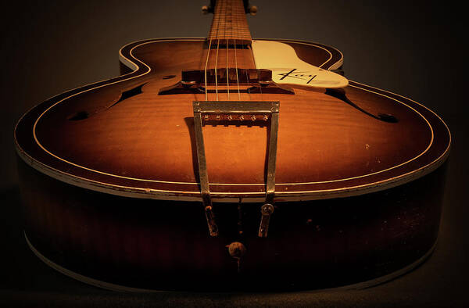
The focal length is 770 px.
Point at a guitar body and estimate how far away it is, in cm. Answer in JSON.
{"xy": [155, 189], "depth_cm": 68.6}
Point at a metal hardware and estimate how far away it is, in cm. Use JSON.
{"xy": [236, 115], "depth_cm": 72.7}
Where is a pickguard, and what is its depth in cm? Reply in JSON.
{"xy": [292, 66], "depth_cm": 94.9}
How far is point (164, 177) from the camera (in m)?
0.705
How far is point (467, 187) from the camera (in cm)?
106.2
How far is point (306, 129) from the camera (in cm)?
79.0
